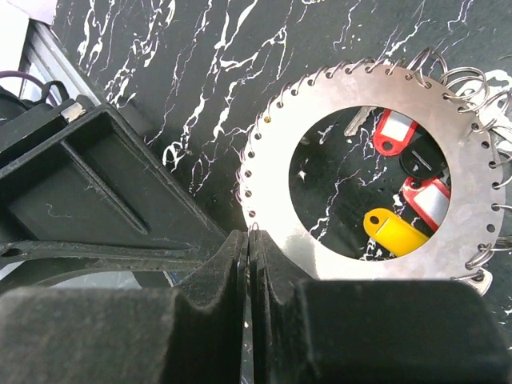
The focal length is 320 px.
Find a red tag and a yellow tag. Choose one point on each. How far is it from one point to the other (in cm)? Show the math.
Red tag: pixel (395, 128), depth ≈ 19.2 cm
Yellow tag: pixel (390, 231), depth ≈ 19.0 cm
Gap across the image ≈ 6.3 cm
Depth gap = 19.2 − 19.0 = 0.2 cm
Total distance = √(gap across the image² + depth gap²) = √(6.3² + 0.2²) = 6.3 cm
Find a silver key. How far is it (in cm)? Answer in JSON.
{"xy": [360, 118], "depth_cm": 21.2}
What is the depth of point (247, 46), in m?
0.27
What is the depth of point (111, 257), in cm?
13.2
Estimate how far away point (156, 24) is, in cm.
34.3
